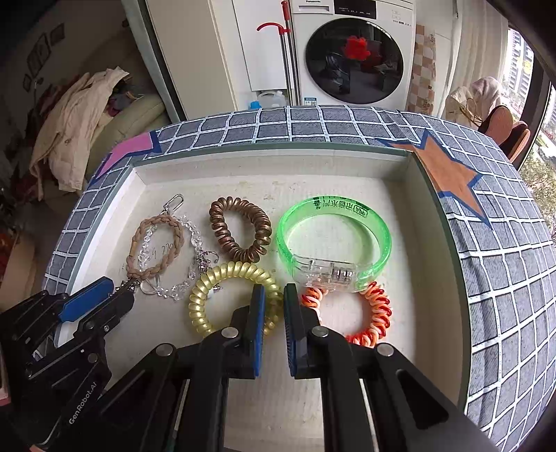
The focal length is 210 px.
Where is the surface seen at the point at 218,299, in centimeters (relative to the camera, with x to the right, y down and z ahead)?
(-3.6, 4.1, 13.5)

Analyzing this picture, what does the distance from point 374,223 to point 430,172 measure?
0.391 feet

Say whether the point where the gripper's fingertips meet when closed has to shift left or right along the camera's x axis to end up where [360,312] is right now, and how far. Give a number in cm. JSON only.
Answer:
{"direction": "right", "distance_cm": 5.4}

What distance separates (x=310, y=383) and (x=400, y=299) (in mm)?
78

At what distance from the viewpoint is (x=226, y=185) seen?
7.56 inches

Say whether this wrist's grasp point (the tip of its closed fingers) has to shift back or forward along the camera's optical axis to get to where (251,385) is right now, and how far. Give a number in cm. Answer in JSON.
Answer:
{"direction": "back", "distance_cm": 2.5}

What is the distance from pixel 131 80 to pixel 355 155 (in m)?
1.193

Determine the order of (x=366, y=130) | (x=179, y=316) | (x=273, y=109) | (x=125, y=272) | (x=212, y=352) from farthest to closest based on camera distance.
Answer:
1. (x=273, y=109)
2. (x=366, y=130)
3. (x=125, y=272)
4. (x=179, y=316)
5. (x=212, y=352)

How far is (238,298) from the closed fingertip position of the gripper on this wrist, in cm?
2.4

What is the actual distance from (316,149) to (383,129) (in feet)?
0.453

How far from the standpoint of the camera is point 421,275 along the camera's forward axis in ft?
0.401

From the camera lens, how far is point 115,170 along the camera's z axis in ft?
0.885

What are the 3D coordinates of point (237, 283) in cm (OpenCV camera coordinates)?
(-2.3, 3.1, 13.9)

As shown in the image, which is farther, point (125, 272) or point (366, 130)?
point (366, 130)

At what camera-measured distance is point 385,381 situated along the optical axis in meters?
0.047

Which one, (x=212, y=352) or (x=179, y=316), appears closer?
(x=212, y=352)

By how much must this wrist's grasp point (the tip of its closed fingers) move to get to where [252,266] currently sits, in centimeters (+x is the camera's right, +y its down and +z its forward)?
(-1.3, -1.9, 0.3)

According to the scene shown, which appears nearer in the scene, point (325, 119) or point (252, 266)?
point (252, 266)

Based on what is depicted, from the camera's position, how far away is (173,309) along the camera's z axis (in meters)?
0.134

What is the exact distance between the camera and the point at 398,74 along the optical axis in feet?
2.272

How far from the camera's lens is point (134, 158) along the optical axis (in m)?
0.273

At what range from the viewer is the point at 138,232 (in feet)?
0.534

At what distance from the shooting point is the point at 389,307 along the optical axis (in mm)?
117

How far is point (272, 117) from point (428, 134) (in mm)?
221

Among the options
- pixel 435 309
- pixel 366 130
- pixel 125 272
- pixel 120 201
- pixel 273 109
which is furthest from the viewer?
pixel 273 109

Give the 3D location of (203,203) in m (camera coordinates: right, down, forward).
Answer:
(-0.062, -0.031, 0.184)

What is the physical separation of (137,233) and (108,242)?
0.049 m
